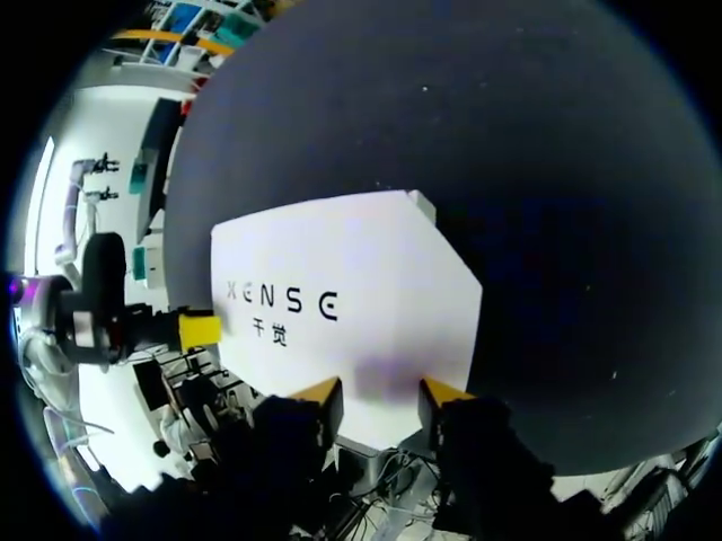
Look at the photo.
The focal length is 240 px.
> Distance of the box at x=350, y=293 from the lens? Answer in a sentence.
It's roughly 11.3cm from the lens.
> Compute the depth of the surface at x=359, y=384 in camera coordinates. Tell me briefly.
About 11.4cm.
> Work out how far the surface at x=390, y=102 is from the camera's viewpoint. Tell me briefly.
Estimated at 13.2cm.
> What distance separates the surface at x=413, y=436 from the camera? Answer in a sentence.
The camera is 15.9cm from the surface at x=413, y=436.
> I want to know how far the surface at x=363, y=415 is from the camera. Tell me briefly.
10.9cm.
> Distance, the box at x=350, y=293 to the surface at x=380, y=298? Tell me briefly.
Straight line: 1.6cm.
